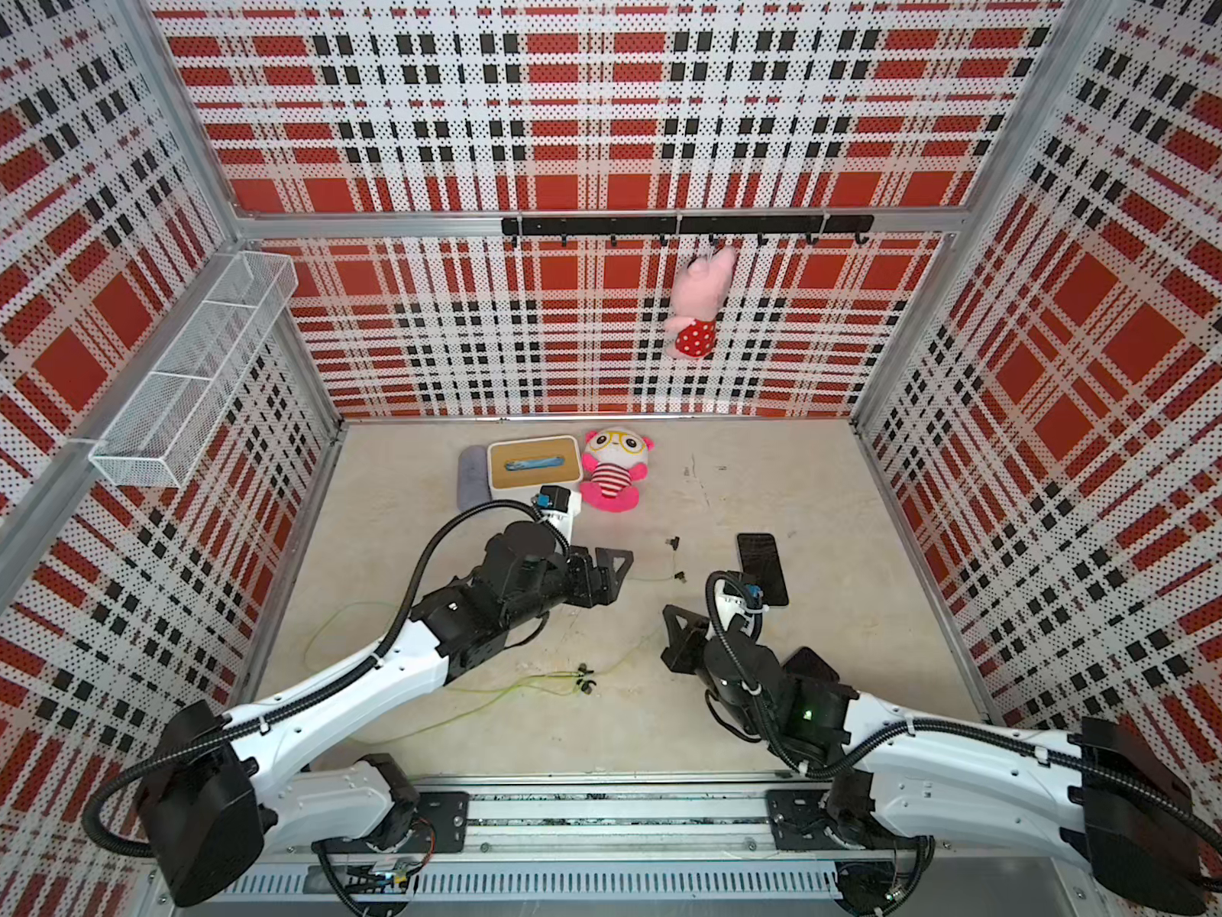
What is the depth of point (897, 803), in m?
0.605
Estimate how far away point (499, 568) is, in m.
0.558
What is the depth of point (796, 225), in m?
0.905
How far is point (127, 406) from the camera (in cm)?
66.2
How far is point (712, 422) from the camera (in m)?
1.286
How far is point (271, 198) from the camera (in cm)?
89.2
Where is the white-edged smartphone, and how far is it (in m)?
(752, 547), 0.994 m
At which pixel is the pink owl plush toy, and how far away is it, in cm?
(616, 458), 108.4 cm
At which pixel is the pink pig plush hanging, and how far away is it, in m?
(700, 285), 0.927 m
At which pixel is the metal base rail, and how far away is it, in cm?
(479, 841), 73.9 cm
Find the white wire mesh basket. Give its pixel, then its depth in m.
(157, 443), 0.693 m
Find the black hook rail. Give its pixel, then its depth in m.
(559, 227), 0.901 m
